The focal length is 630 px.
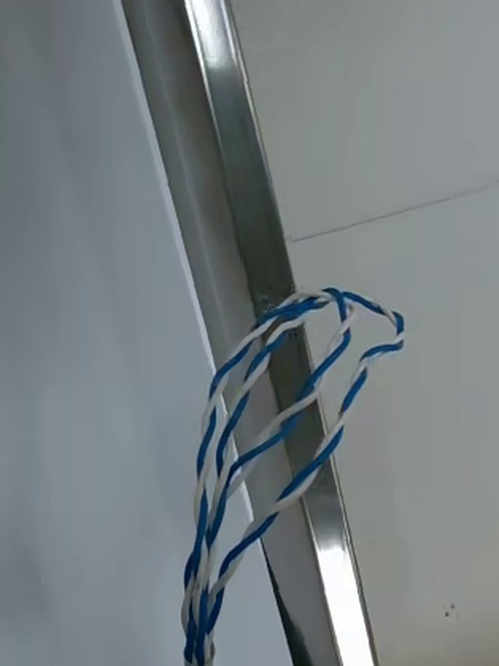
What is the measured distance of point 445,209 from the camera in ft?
0.684

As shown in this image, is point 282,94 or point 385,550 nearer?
point 282,94

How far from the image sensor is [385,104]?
200mm

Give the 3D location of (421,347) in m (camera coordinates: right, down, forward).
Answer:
(0.056, 0.005, 0.210)

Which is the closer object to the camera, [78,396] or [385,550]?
[78,396]

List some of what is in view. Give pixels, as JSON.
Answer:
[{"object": "blue-white cable", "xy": [204, 595]}]

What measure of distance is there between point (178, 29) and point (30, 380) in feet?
0.325

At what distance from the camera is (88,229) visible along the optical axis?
175mm

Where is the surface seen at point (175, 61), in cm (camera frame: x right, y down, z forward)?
(-1.9, -6.8, 16.2)

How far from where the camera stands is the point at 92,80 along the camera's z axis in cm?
17.4

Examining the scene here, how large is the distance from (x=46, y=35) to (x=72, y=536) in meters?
0.140

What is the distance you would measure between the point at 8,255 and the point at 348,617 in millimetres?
139

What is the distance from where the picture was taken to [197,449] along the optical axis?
0.187 m

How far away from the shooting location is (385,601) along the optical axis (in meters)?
0.214

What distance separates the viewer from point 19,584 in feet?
0.576

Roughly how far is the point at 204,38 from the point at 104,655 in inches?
6.88

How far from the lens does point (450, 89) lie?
0.206 metres

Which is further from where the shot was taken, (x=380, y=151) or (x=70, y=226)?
(x=380, y=151)
